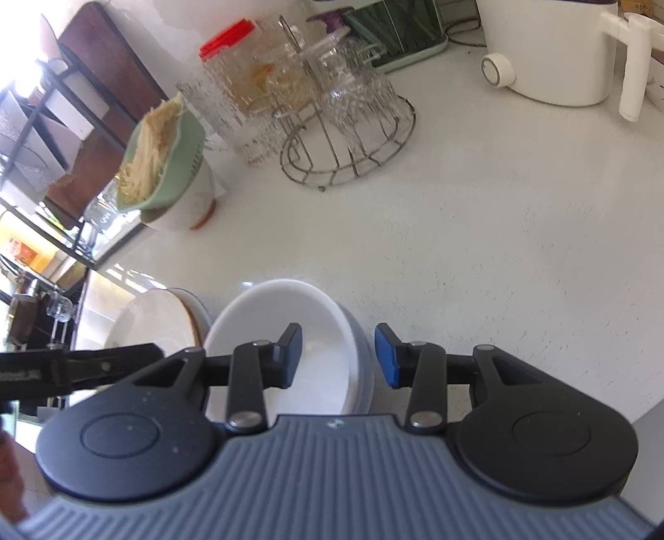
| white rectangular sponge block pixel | Not found. |
| lens-to-point 453,73 distance | 33.4 cm. |
| pixel of the plate | 153,320 |
